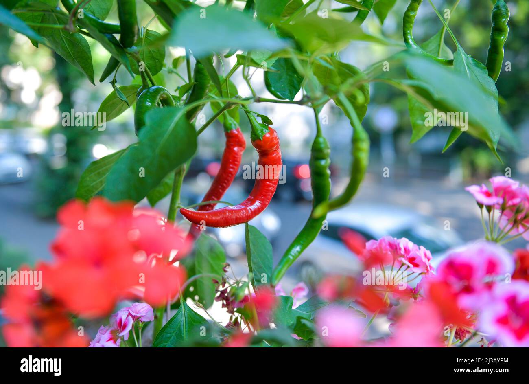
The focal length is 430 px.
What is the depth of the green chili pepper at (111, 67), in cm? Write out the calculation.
Edge pixels: (114, 57), (100, 82)
Actual size ~ 3.8 cm
Apparent size = sqrt((114 - 100)**2 + (82 - 57)**2) = 29 px
Distance from the camera = focal length * actual size / apparent size = 430 * 3.8 / 29 = 56.3 cm
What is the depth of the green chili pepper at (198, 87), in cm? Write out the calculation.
Edge pixels: (203, 66), (190, 121)
Actual size ~ 7.4 cm
Apparent size = sqrt((203 - 190)**2 + (121 - 66)**2) = 57 px
Distance from the camera = focal length * actual size / apparent size = 430 * 7.4 / 57 = 55.8 cm
